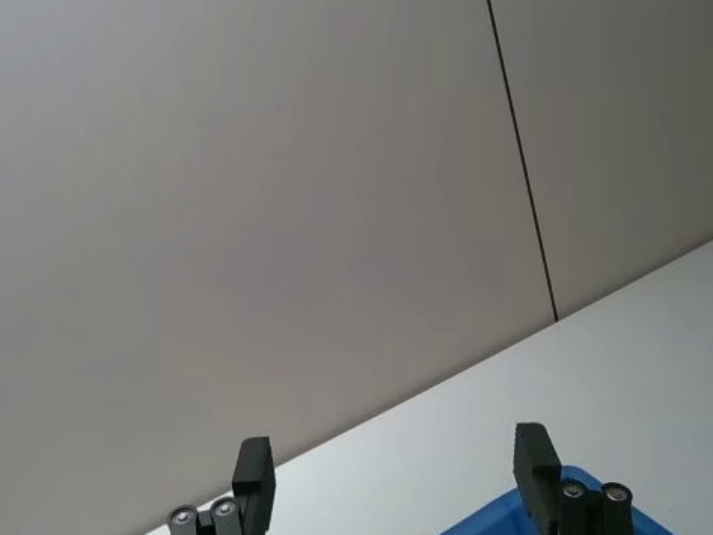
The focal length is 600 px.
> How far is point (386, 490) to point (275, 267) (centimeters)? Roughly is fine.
22 centimeters.
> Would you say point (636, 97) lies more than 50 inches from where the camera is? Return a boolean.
False
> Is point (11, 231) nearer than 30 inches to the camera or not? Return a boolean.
True
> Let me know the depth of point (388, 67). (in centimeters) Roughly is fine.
56 centimeters.
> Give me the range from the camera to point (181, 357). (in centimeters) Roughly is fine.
53 centimeters.
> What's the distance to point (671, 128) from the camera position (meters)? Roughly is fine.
0.70 meters.
